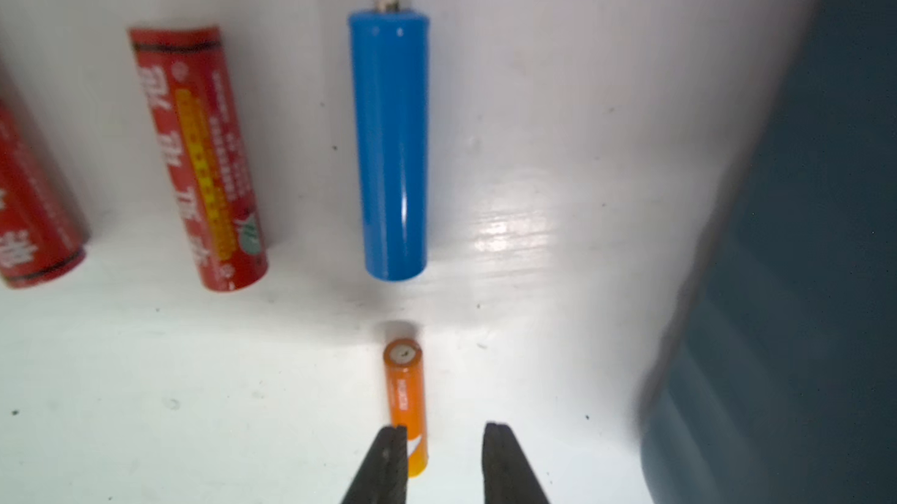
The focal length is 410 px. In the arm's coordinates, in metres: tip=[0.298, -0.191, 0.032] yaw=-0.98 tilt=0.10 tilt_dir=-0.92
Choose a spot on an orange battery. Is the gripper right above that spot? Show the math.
Orange battery: at (406, 402)
Going straight down, the gripper lands at: (442, 363)
Offset right in the picture ≈ -0.011 m
Offset up in the picture ≈ -0.005 m
Picture right, in the arm's axes = (cos(yaw), sin(yaw)) = (cos(-0.98), sin(-0.98)) = (0.557, -0.830)
Picture up, in the arm's axes = (-sin(yaw), cos(yaw)) = (0.830, 0.557)
Move = offset right × picture right + offset up × picture up = -0.011 × (0.557, -0.830) + (-0.005) × (0.830, 0.557) = (-0.010, 0.006) m
New position = tip + move = (0.298, -0.191) + (-0.010, 0.006) = (0.288, -0.185) m
Length of the move = √((-0.010)² + 0.006²) = 0.012 m
Lined up (within 0.02 m)? 0.012 < 0.02, so yes
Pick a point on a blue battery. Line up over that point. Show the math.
Blue battery: at (389, 142)
Going straight down, the gripper lands at: (442, 363)
Offset right in the picture ≈ -0.010 m
Offset up in the picture ≈ 0.067 m
Picture right, in the arm's axes = (cos(yaw), sin(yaw)) = (cos(-0.98), sin(-0.98)) = (0.557, -0.830)
Picture up, in the arm's axes = (-sin(yaw), cos(yaw)) = (0.830, 0.557)
Move = offset right × picture right + offset up × picture up = -0.010 × (0.557, -0.830) + 0.067 × (0.830, 0.557) = (0.050, 0.046) m
New position = tip + move = (0.298, -0.191) + (0.050, 0.046) = (0.348, -0.145) m
Length of the move = √(0.050² + 0.046²) = 0.068 m
Lined up before moving (within 0.02 m)? 0.068 ≥ 0.02, so no
